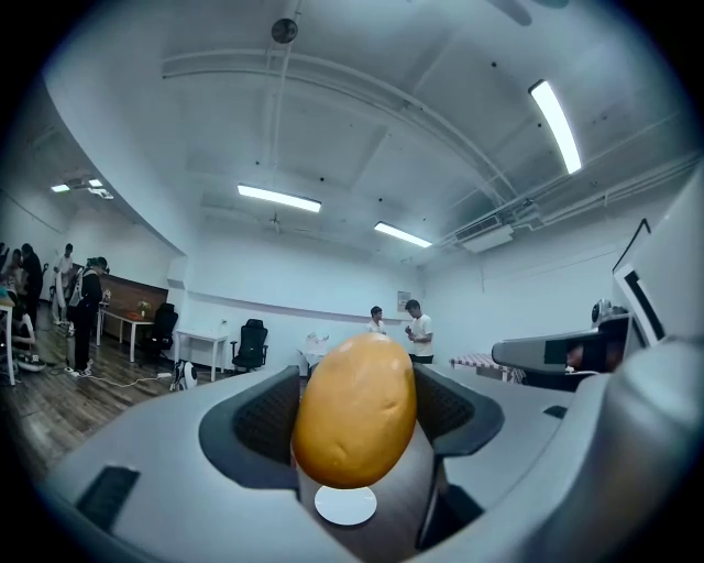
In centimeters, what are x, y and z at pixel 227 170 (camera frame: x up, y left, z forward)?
(196.7, 227.8, 219.8)

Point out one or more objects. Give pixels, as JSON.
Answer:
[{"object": "potato", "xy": [355, 409]}]

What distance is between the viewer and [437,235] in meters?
4.076

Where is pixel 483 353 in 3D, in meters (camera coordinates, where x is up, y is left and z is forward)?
(-1.595, -2.819, 2.966)

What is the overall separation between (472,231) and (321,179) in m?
3.077

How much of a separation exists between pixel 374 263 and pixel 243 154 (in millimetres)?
3856

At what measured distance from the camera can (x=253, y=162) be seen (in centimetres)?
222.2

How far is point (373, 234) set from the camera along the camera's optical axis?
4191 mm

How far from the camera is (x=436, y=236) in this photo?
4132 millimetres

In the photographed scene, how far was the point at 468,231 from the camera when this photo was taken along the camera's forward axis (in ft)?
9.664

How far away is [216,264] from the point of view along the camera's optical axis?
9.935 feet

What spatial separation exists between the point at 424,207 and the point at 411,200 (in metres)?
0.332

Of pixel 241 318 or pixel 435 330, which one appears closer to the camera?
pixel 241 318

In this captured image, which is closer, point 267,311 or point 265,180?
point 265,180

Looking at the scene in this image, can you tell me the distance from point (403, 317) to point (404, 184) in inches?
134.95

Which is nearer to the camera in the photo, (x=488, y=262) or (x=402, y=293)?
(x=488, y=262)

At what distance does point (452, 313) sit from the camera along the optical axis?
12.953 feet

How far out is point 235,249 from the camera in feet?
10.702
